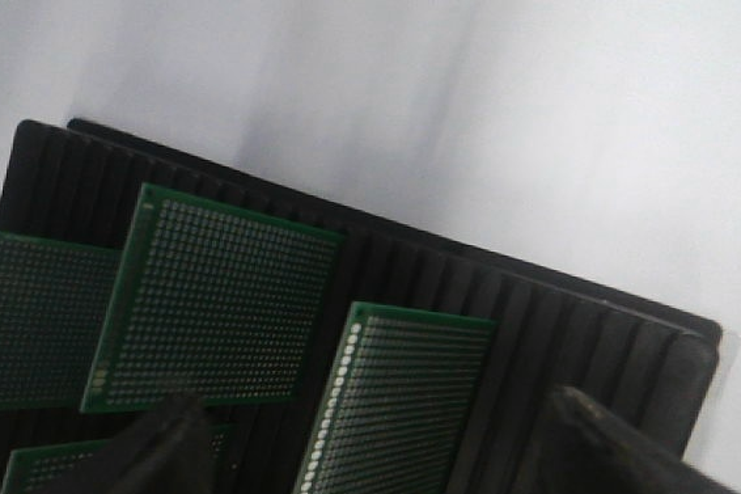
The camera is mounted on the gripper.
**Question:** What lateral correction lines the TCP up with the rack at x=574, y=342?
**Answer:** Right 6.6 cm.

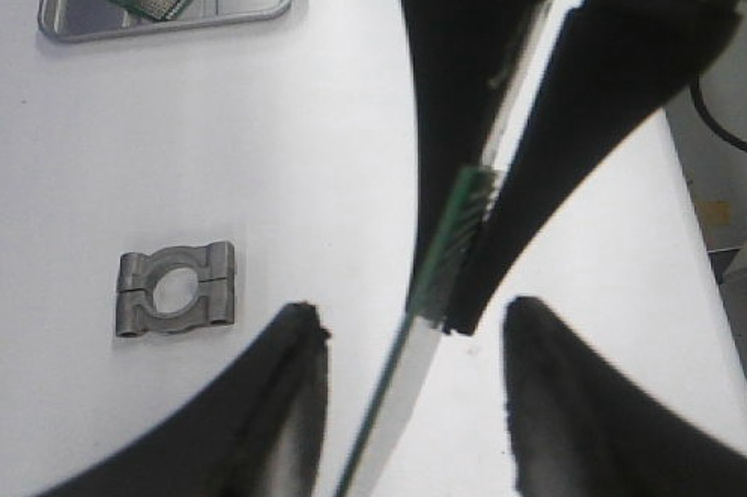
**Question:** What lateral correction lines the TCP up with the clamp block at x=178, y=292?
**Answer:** Left 10.3 cm.

